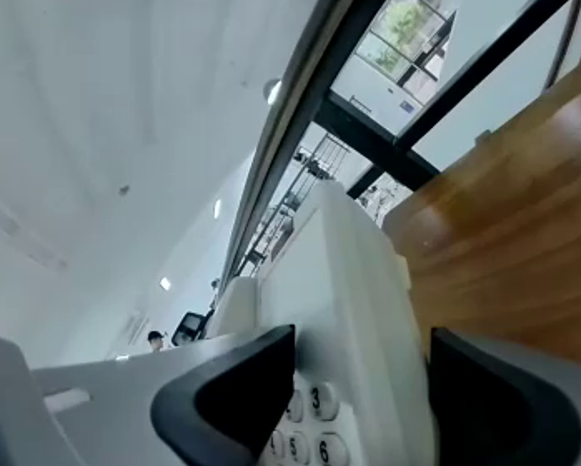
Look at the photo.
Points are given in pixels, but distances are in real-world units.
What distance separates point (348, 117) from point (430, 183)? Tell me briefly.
Estimated: 0.23 metres.

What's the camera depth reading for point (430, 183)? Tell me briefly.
The depth is 0.46 metres.

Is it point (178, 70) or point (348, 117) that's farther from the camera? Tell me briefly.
Point (178, 70), I'd say.

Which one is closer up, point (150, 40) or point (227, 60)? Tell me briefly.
Going with point (150, 40).

